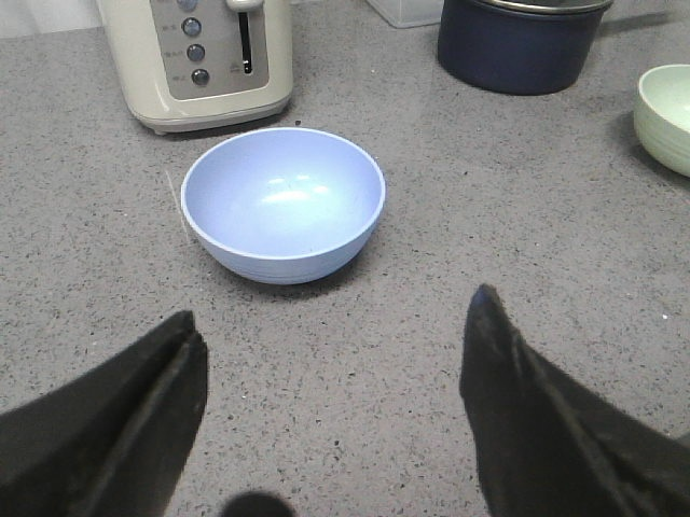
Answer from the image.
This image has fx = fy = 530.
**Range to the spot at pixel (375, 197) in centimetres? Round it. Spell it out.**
Thirty-six centimetres.

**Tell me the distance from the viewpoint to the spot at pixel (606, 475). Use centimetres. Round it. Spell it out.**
Six centimetres.

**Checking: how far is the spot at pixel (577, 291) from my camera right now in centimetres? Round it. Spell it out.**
Thirty-seven centimetres.

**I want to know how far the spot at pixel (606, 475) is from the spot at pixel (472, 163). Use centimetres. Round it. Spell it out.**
Forty-two centimetres.

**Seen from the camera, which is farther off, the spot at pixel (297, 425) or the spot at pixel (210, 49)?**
The spot at pixel (210, 49).

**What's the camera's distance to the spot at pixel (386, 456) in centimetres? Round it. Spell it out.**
Twenty-eight centimetres.

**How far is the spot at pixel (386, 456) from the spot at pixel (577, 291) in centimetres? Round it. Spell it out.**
Eighteen centimetres.

